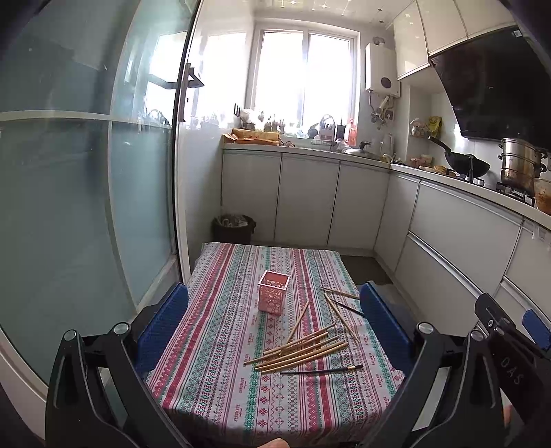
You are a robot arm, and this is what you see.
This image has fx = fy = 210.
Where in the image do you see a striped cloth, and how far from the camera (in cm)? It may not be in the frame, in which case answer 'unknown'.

[220, 345], 45 centimetres

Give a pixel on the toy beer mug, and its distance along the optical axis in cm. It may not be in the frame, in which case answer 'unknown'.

unknown

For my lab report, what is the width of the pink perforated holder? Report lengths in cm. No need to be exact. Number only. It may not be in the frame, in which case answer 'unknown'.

8

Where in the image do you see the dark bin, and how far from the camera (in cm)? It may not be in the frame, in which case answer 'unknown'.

[233, 229], 126 centimetres

